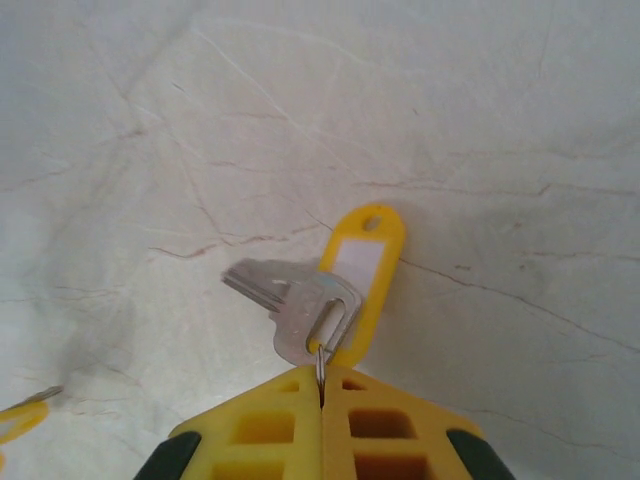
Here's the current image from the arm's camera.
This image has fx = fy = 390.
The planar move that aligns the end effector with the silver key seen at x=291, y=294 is 0.8 cm to the left and 1.0 cm up.
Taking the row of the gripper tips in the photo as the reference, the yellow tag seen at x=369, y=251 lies above it.
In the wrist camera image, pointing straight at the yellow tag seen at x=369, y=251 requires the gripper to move up.
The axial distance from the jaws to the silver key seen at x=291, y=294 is 2.5 cm.
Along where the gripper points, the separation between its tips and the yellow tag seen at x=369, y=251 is 2.6 cm.
